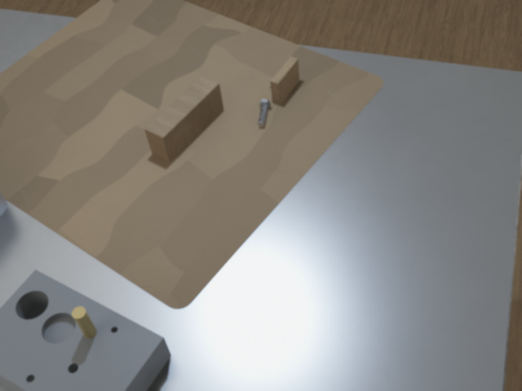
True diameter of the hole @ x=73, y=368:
0.9 centimeters
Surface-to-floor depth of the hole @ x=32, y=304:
2.9 centimeters
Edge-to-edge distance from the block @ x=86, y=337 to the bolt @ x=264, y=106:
29.1 centimeters
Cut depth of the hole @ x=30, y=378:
0.5 centimeters
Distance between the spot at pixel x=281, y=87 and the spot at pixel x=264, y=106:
3.0 centimeters
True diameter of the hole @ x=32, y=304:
3.1 centimeters
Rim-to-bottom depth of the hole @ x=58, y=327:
0.8 centimeters
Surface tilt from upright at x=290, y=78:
0°
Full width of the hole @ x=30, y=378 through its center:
0.7 centimeters
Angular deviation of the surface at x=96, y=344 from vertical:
90°
